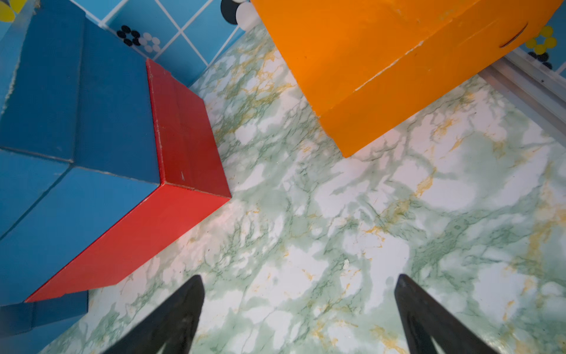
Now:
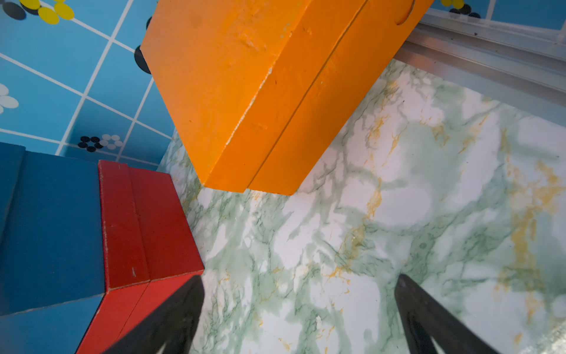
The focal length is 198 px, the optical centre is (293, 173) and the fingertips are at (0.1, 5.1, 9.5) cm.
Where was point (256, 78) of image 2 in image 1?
[402, 44]
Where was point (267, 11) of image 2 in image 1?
out of view
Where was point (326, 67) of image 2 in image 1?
[442, 61]
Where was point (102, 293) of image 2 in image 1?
[158, 183]
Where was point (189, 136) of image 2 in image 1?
[301, 70]
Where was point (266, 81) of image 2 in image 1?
[413, 51]
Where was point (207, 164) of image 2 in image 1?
[325, 101]
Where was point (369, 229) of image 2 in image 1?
[413, 204]
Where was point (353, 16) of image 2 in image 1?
[486, 26]
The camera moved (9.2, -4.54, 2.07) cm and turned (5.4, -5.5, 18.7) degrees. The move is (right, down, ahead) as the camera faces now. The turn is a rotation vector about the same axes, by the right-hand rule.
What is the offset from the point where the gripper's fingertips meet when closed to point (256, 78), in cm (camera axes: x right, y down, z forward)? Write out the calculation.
Same point in image 1: (402, 44)
Lens distortion: small
Corrected for the turn = (402, 44) rotated by (-5.4, 5.5, -18.7) degrees = (375, 34)
Parallax in x = 375 - 256 = 119 px
Pixels from centre = 375 - 293 = 82 px
Depth = (focal length * move right - pixels from centre * move ahead) / parallax = (198 * 9.2 - 82 * 2.07) / 119 = (1821.6 - 169.74) / 119 = 1651.86 / 119 = 13.9 cm
Right of the camera ≈ -2.6 cm
Down from the camera ≈ -6.2 cm
From the fingertips = (right, down, depth) - fingertips = (-2.6, -6.2, 13.9) - (0.1, 5.1, 9.5) = (-2.7, -11.3, 4.4) cm
Between the fingers? no
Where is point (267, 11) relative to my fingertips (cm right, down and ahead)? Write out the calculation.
Same point in image 1: out of view, so can't triangulate
Depth ≈ 14.2 cm
Right of the camera ≈ -1.9 cm
Down from the camera ≈ -10.8 cm
From the fingertips = (right, down, depth) - fingertips = (-1.9, -10.8, 14.2) - (0.1, 5.1, 9.5) = (-2.0, -15.9, 4.7) cm
Between the fingers? no
